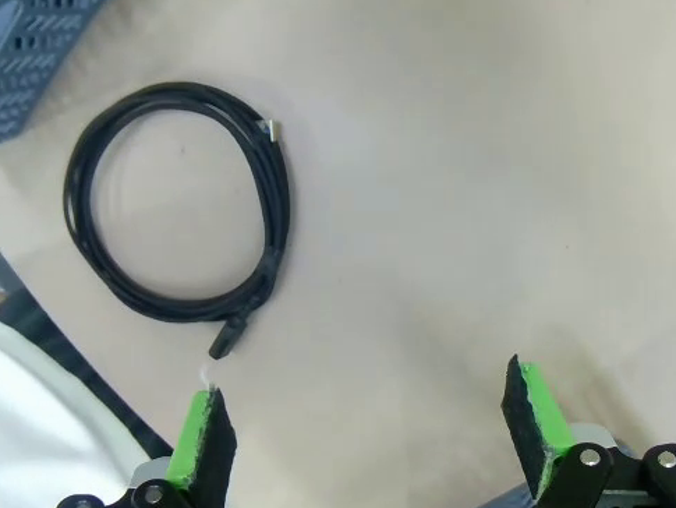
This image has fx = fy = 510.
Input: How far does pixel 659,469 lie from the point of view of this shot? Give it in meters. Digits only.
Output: 0.082
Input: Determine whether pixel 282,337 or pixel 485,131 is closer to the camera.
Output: pixel 485,131
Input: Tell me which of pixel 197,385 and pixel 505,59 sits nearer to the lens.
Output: pixel 505,59
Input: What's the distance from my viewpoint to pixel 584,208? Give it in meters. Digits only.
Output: 0.260
